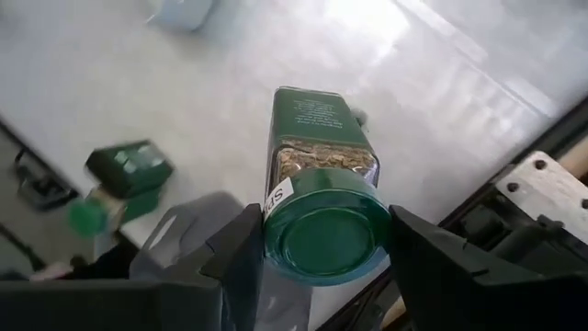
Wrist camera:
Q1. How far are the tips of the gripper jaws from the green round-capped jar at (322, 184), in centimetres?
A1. 2.4 cm.

